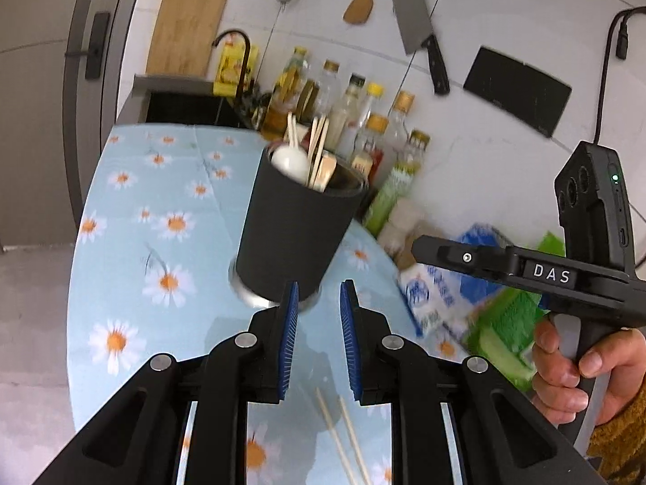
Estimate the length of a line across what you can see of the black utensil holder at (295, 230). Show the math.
True size ≈ 10.0 cm
Edge pixels: (245, 217), (341, 240)
Size in the image = √((341 − 245)² + (240 − 217)²) = 99 px
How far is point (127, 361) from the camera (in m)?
0.187
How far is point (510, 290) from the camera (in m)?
0.313
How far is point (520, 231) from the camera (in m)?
0.335
